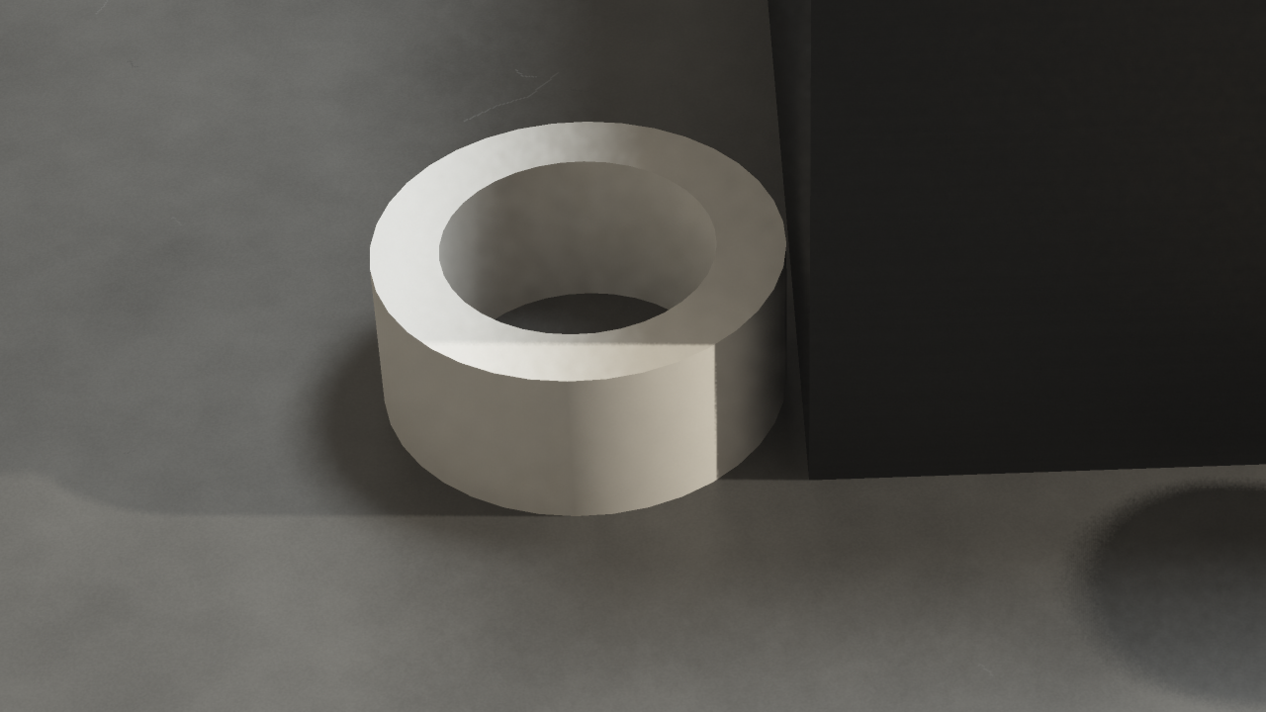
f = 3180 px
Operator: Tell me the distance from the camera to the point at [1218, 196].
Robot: 0.804 m
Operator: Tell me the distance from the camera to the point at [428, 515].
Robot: 0.859 m
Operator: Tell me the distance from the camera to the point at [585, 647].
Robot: 0.820 m
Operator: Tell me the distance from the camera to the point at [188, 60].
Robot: 1.027 m
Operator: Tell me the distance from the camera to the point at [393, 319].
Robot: 0.849 m
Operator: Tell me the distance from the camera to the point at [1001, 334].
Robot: 0.833 m
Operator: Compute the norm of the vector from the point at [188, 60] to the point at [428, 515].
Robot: 0.234 m
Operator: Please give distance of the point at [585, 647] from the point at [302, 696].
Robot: 0.073 m
